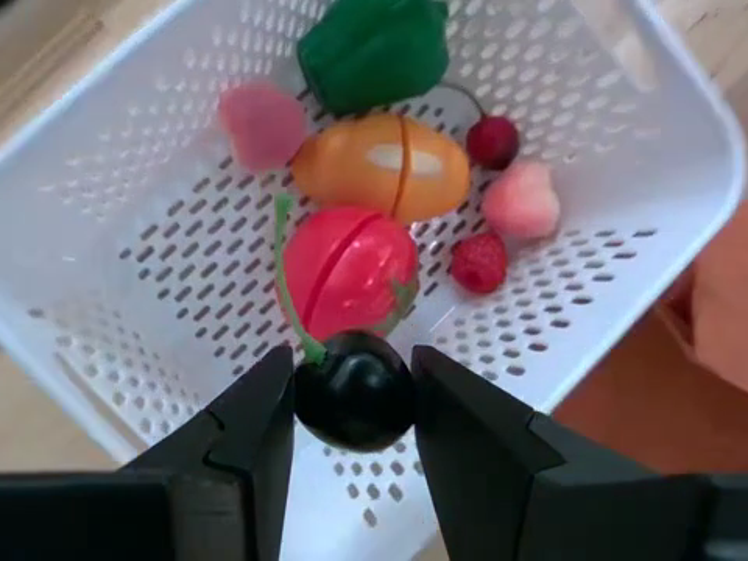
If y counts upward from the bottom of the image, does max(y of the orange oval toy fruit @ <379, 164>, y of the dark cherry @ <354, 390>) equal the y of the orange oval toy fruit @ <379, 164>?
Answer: yes
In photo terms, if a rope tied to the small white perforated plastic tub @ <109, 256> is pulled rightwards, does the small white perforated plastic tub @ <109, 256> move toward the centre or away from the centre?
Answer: toward the centre
